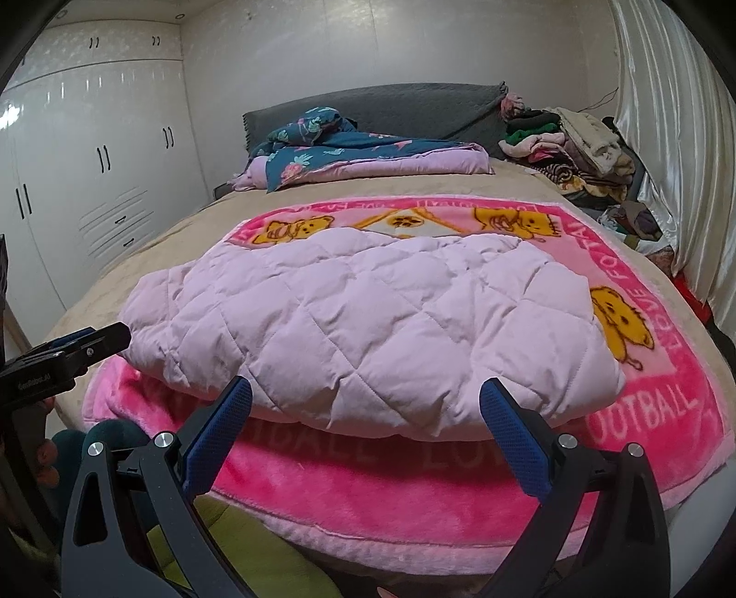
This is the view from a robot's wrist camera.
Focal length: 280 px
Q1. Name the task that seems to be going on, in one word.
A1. Folding

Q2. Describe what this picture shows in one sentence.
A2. A two-jawed gripper faces a bed in a bedroom, where a pale pink quilted item lies on a bright pink patterned blanket, with bedding and a pile of clothes farther back.

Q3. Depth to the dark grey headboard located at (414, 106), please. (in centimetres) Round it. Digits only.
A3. 169

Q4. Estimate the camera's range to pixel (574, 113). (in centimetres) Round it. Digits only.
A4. 115

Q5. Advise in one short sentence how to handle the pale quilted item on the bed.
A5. Grip a thick fold of the fabric firmly and lift it slowly so it doesn't slip or unfold.

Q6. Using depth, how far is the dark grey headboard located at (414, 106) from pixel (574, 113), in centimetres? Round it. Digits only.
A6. 116

